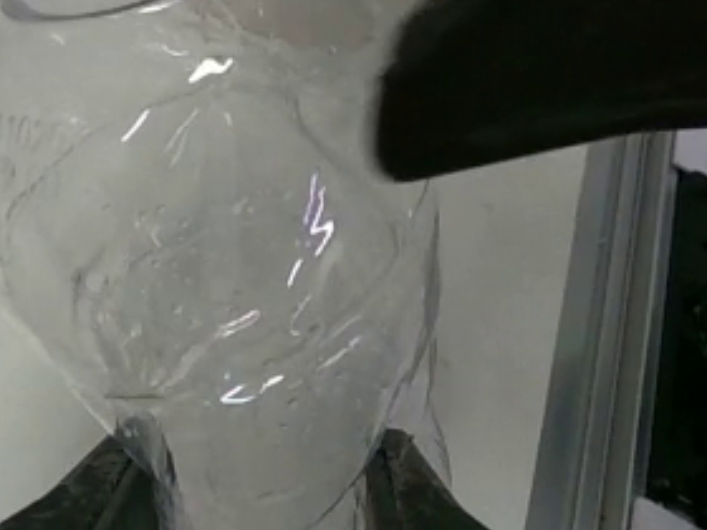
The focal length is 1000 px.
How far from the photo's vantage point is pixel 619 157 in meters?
0.546

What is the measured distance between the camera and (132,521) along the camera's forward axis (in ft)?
0.361

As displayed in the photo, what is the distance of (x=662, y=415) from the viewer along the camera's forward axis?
0.460 metres

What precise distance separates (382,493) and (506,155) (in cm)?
4.4

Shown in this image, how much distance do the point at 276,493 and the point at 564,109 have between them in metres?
0.060

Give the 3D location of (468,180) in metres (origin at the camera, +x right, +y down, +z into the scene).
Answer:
(0.054, -0.039, 0.479)

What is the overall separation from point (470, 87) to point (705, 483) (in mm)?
416

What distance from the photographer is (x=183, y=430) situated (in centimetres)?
12.2

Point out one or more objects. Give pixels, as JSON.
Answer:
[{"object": "bottle", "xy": [198, 228]}]

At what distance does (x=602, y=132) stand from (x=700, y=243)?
45.9 centimetres

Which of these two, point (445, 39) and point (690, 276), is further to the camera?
point (690, 276)

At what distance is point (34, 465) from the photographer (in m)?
0.318

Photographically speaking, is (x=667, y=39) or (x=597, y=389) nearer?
(x=667, y=39)

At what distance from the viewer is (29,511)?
0.101m

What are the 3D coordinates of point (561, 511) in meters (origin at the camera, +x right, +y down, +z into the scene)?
(0.088, 0.105, 0.418)

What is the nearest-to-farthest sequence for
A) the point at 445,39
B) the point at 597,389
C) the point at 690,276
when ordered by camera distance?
the point at 445,39 → the point at 597,389 → the point at 690,276

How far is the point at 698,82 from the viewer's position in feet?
0.329

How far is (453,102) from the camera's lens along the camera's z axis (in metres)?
0.085
